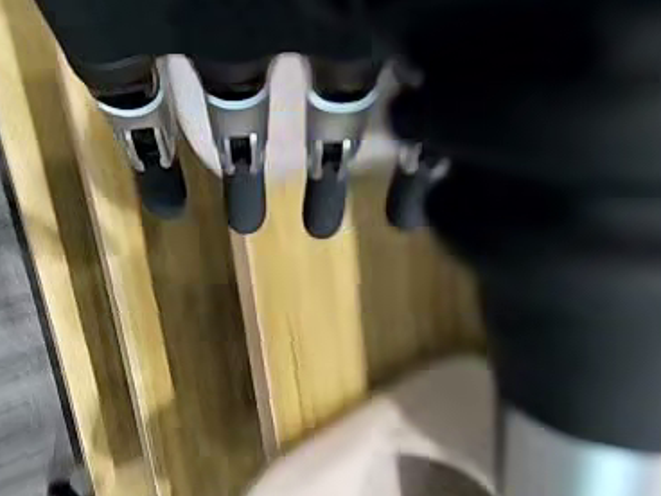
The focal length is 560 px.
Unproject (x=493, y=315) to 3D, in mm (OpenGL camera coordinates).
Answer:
(30, -13, -103)

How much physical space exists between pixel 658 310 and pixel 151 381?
416 mm

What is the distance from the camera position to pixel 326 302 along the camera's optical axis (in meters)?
0.338

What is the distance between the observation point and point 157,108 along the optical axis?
135 mm

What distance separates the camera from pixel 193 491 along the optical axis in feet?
1.495

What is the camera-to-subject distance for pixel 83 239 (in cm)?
58.5

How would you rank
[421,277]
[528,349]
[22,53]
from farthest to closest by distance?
[22,53]
[421,277]
[528,349]

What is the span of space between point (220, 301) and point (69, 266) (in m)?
0.204

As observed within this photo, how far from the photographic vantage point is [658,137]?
2.56 inches

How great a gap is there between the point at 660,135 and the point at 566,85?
12 millimetres

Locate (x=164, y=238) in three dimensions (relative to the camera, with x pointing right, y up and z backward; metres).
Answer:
(-0.131, 0.007, -0.444)

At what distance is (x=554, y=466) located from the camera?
116 millimetres

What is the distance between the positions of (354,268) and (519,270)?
26.8cm

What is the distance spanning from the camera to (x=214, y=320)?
46.9 cm

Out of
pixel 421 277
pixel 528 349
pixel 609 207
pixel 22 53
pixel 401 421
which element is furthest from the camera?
pixel 22 53

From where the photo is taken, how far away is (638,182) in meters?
0.070

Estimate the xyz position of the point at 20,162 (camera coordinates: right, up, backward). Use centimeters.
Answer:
(-29.8, 8.0, -55.1)

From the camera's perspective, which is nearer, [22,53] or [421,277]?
[421,277]

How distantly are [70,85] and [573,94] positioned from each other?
41.2cm

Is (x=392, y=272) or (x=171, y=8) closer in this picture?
(x=171, y=8)

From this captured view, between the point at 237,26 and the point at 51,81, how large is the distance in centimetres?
55.5

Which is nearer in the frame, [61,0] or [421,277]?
[61,0]

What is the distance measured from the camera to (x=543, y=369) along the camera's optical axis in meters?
0.102
